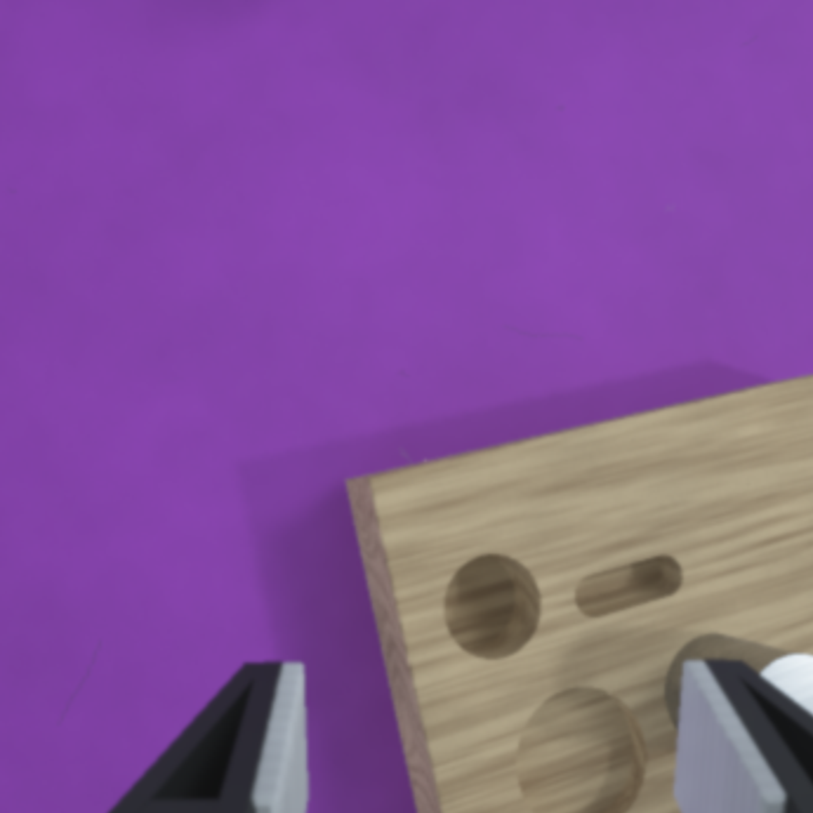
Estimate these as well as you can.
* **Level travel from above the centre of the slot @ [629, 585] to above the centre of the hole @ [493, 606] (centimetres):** 4.1
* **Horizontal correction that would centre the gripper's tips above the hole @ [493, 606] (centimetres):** 4.9
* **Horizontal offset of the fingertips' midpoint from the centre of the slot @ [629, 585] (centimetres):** 9.0
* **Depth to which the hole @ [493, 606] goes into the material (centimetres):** 2.0
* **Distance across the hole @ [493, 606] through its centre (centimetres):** 2.8
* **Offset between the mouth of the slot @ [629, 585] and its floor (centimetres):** 1.2
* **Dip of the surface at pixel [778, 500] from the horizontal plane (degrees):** 0
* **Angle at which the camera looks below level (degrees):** 75
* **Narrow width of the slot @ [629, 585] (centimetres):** 1.2
